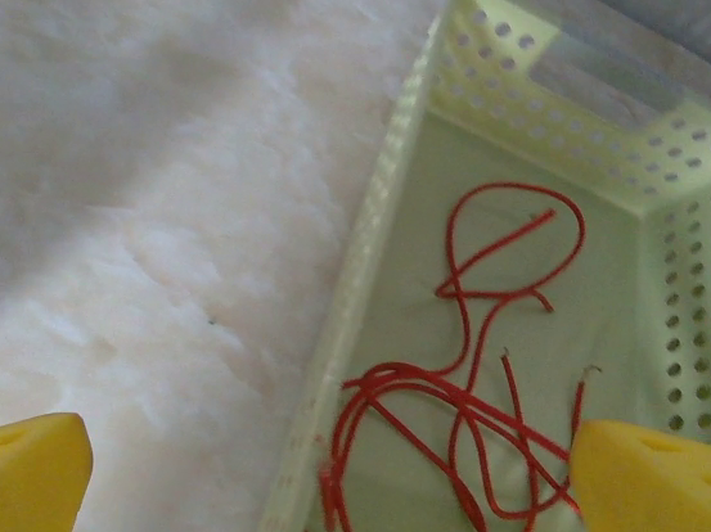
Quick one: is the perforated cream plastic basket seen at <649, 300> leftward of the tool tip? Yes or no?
no
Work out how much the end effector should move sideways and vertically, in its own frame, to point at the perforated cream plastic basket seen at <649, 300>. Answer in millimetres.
right by 199, down by 88
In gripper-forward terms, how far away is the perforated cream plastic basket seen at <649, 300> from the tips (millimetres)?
201
